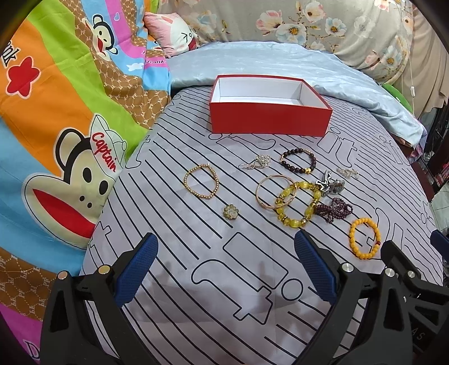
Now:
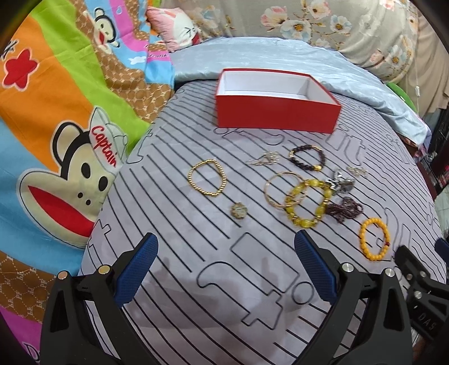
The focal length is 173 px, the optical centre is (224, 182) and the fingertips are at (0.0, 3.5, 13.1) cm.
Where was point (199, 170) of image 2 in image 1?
[194, 174]
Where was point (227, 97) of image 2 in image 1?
[221, 104]
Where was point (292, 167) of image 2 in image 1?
[283, 170]
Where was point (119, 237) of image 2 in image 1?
[119, 238]
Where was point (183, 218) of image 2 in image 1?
[179, 220]
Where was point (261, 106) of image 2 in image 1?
[254, 112]
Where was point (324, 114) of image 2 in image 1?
[316, 118]
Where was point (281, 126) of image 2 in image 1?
[273, 131]
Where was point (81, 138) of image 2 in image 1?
[82, 144]
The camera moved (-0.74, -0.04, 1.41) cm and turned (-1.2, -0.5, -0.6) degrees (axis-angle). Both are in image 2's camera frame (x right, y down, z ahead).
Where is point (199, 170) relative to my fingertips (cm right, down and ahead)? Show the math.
In image 1: (194, 174)
Lens distortion: small
Without the rotation = (194, 174) rotated by (1.2, 0.5, 0.6) degrees = (196, 170)
Parallax in x = 196 - 199 = -3 px, too small to triangulate
Depth by eye: about 24.2 cm
Right of the camera = (x - centre x) * depth / focal length = (199 - 224) * 24.2 / 173 = -3.5 cm
Down from the camera = (y - centre y) * depth / focal length = (170 - 182) * 24.2 / 173 = -1.7 cm
From the fingertips = (right, down, depth) - fingertips = (-3.5, -1.7, 24.2) - (0.0, 3.5, 13.1) = (-3.5, -5.2, 11.1) cm
Between the fingers? no
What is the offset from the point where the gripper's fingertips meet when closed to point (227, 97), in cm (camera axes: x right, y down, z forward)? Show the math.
In image 1: (221, 104)
Lens distortion: small
Without the rotation = (221, 104) rotated by (1.2, 0.5, 0.6) degrees = (223, 100)
Parallax in x = 223 - 227 = -4 px, too small to triangulate
Depth by eye: about 25.0 cm
Right of the camera: about 0.5 cm
Down from the camera: about -13.4 cm
From the fingertips = (right, down, depth) - fingertips = (0.5, -13.4, 25.0) - (0.0, 3.5, 13.1) = (0.5, -16.9, 11.9) cm
Between the fingers? no
